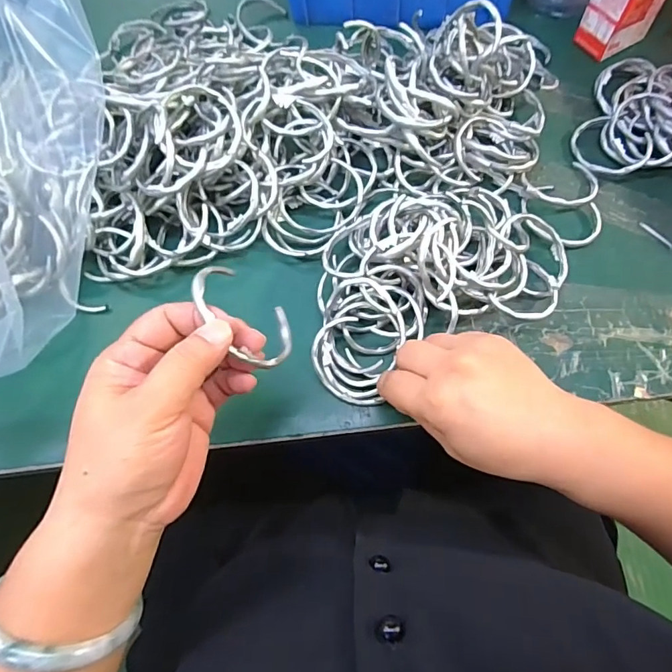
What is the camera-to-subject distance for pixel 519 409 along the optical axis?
0.237m

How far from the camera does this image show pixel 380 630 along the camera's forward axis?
195 mm

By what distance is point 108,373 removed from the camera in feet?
0.764

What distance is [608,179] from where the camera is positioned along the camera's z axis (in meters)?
0.381

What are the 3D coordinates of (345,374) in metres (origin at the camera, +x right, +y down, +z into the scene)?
(0.008, 0.027, 0.332)

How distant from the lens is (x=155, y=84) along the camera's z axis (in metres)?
0.372

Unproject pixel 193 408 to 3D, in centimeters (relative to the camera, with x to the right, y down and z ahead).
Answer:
(-7.8, 3.9, 26.8)

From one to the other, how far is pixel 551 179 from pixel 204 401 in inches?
13.24

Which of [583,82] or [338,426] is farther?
[583,82]

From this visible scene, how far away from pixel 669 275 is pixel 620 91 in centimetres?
18.0

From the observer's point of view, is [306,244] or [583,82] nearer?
[306,244]

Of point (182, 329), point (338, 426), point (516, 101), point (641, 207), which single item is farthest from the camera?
point (516, 101)

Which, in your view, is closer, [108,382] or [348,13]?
[108,382]

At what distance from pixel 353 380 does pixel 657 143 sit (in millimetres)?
331

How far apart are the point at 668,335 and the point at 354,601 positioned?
29.6 cm

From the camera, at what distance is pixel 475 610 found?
0.655 ft

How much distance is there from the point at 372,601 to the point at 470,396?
0.107 m

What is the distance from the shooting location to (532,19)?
1.505 ft

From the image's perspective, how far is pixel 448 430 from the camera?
249 mm

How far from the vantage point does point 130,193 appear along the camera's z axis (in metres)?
0.348

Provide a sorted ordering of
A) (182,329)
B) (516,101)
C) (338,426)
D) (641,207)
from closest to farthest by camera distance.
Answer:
(182,329) → (338,426) → (641,207) → (516,101)

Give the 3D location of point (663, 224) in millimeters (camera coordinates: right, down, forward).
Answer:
(279, -96, 363)

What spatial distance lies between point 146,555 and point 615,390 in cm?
31.3
